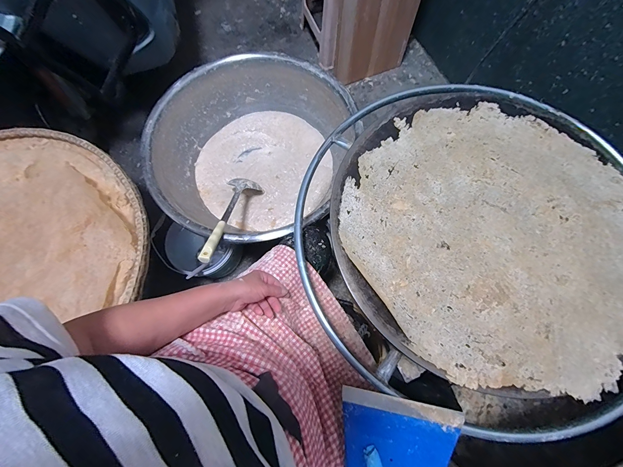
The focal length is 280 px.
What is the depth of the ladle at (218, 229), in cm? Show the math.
Edges: (256, 182), (197, 258)
Real size: about 25.8 cm
Size in the image = sqrt((256 - 197)^2 + (258 - 182)^2) = 96 px
Distance = focal length * real size / size in the image = 280 * 25.8 / 96 = 75.2 cm
